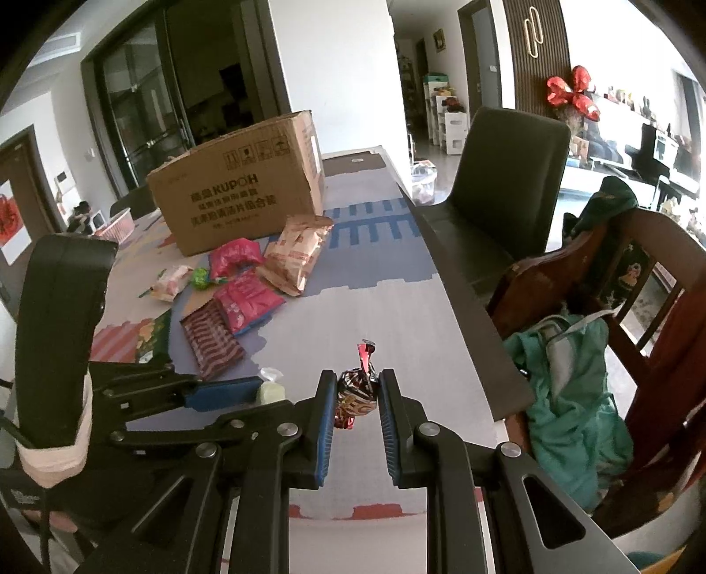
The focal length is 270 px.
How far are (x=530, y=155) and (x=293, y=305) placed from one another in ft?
1.969

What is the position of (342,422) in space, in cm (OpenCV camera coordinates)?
(-0.7, 5.9, 12.6)

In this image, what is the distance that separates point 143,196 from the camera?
780 millimetres

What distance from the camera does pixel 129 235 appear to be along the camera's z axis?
616mm

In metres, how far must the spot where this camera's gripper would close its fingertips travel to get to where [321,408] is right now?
0.045

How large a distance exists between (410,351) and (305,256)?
13.0 centimetres

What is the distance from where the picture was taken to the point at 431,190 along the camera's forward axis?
1902 millimetres

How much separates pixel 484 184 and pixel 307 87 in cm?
110.9

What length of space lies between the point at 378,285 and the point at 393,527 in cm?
19.2

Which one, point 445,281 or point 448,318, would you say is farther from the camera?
point 445,281

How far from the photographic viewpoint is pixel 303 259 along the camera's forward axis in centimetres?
24.7

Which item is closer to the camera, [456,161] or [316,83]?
[316,83]

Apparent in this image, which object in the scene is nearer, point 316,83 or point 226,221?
point 226,221

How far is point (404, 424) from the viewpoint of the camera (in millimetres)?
79

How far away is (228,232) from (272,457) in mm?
353

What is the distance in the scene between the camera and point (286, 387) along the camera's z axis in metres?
0.182

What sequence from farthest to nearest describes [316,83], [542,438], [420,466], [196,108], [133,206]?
1. [196,108]
2. [316,83]
3. [133,206]
4. [542,438]
5. [420,466]

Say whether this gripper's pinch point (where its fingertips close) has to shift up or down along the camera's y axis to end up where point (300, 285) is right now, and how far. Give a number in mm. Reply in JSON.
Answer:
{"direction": "up", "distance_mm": 54}

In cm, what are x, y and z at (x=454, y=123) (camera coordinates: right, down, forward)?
(123.0, -229.0, 274.2)

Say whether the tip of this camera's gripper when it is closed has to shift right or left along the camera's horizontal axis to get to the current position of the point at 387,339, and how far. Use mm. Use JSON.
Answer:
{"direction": "right", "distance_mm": 21}

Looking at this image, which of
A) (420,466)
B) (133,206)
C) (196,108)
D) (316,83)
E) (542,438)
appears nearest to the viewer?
(420,466)

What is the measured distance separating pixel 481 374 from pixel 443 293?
0.277 ft

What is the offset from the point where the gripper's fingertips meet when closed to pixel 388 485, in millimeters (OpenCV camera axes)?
(15, 59, -10)

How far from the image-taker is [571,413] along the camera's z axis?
0.259m

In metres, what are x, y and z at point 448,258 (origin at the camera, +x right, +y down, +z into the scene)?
(0.090, -0.045, 0.256)

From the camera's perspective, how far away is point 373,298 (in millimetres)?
234

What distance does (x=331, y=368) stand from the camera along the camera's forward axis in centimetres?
18.9
